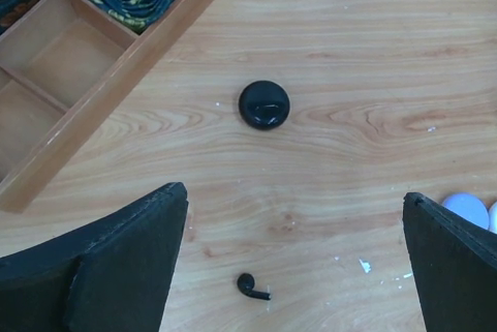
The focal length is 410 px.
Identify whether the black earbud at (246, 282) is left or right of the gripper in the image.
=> left
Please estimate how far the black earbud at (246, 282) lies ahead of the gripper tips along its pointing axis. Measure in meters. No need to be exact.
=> 0.05 m
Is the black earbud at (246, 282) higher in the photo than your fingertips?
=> no
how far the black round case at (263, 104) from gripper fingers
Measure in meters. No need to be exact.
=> 0.24 m
